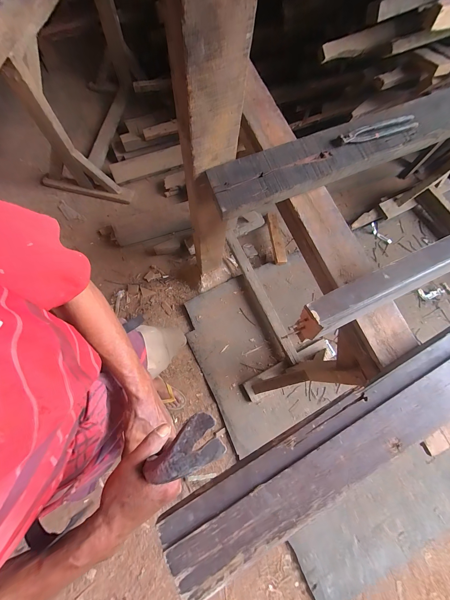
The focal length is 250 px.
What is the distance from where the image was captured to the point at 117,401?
0.472 meters

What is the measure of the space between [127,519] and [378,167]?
1942mm

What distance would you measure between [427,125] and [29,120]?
6.194 feet

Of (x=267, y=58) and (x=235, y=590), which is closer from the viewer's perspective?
(x=235, y=590)

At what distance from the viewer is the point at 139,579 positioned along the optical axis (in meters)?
1.039

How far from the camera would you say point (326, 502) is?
0.439 meters

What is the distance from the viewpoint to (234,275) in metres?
1.362

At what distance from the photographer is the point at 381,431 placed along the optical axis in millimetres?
469

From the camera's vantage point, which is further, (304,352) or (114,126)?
(114,126)

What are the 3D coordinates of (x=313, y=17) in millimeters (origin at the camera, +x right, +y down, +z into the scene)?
(385, -1226, 1063)

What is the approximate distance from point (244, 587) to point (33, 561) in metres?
1.260

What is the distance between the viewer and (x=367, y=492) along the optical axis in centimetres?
112.0

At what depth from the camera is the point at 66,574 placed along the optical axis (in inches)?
10.69

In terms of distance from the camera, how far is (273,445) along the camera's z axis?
0.487m

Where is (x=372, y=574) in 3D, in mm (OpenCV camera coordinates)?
(611, 1134, 1014)

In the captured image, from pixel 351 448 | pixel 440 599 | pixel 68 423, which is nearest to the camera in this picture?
pixel 68 423

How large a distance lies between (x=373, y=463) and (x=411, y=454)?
1044 millimetres

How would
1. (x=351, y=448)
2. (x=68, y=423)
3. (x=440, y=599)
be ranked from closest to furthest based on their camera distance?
1. (x=68, y=423)
2. (x=351, y=448)
3. (x=440, y=599)

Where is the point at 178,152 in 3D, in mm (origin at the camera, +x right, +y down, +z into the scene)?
(-286, -899, 1499)

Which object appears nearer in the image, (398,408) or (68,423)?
(68,423)

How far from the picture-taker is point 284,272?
1.376 m

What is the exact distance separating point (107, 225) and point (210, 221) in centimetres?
90.5

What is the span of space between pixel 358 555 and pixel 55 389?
1452 mm
